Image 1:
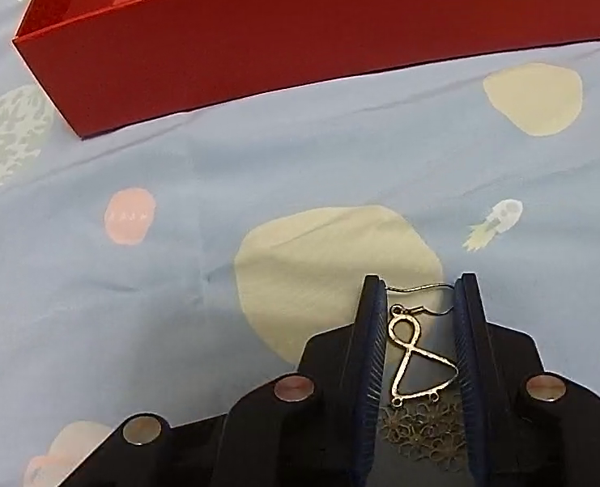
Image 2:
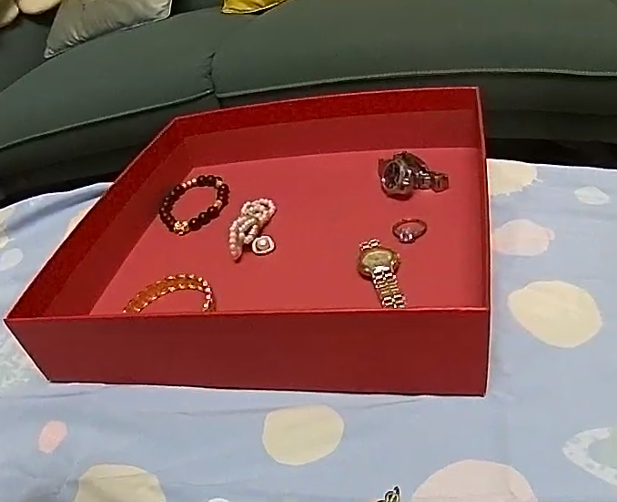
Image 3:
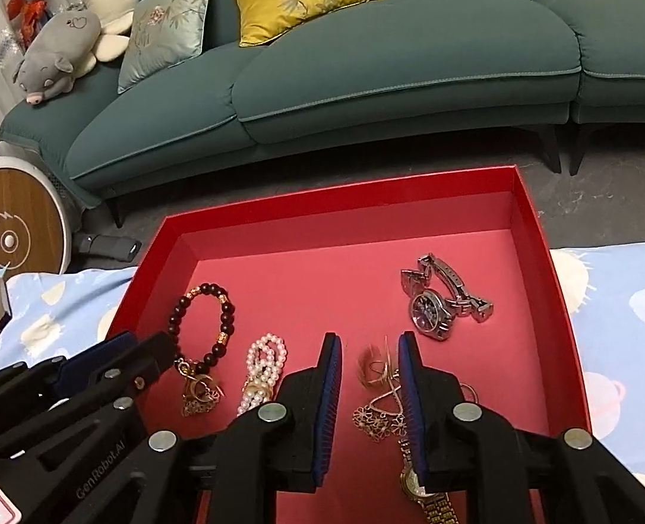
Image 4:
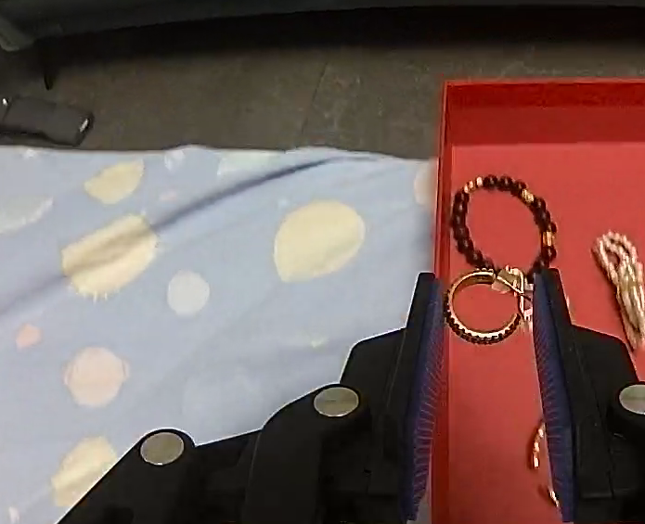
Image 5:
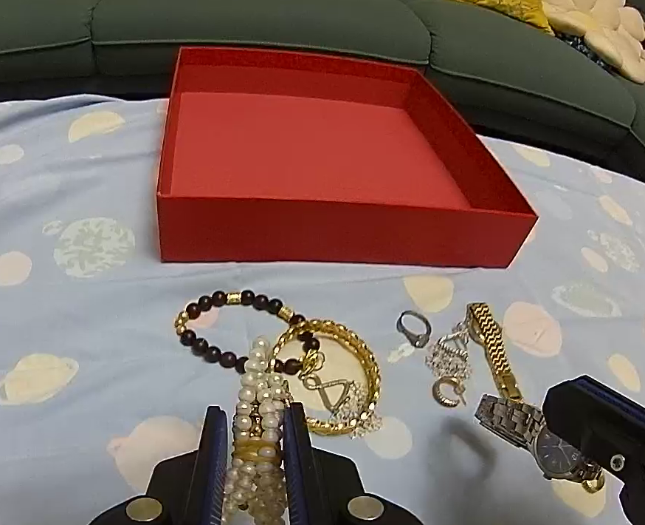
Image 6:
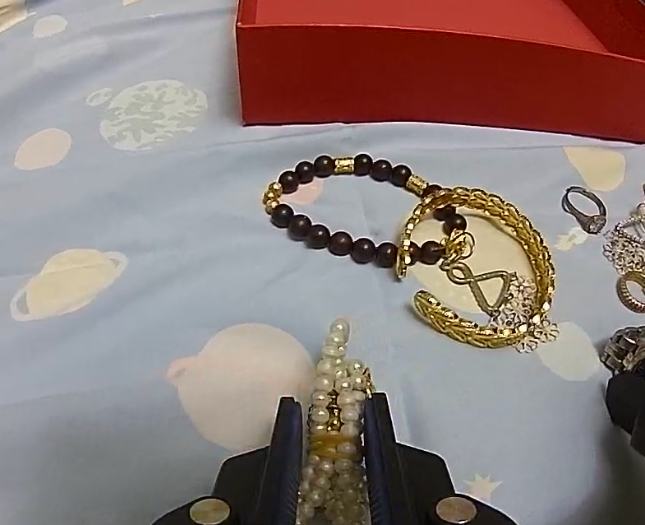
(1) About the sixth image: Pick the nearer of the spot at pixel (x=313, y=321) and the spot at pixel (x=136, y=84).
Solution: The spot at pixel (x=313, y=321), I think.
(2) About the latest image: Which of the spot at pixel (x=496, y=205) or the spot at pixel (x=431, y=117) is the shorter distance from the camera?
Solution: The spot at pixel (x=496, y=205) is nearer.
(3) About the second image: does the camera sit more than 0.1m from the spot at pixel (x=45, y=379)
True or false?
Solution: True.
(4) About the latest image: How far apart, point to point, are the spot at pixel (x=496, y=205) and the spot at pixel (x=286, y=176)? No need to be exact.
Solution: About 0.08m.
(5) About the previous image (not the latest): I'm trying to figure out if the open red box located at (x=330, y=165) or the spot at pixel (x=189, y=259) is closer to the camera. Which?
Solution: The spot at pixel (x=189, y=259) is closer.
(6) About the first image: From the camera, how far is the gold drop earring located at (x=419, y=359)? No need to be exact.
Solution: 0.12m, roughly.
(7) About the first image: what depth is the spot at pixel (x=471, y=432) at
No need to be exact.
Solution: Looks like 0.08m.
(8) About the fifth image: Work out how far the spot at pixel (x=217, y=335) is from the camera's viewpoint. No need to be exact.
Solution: Looks like 0.23m.
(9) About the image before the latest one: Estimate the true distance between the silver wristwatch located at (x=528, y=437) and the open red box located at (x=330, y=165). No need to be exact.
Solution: 0.26m
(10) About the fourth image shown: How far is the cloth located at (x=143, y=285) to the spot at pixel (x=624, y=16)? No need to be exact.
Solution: About 1.02m.
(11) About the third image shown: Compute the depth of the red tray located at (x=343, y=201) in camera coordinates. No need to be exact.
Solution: Around 0.22m.
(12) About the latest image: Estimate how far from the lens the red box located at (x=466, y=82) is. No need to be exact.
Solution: Its depth is about 0.20m.
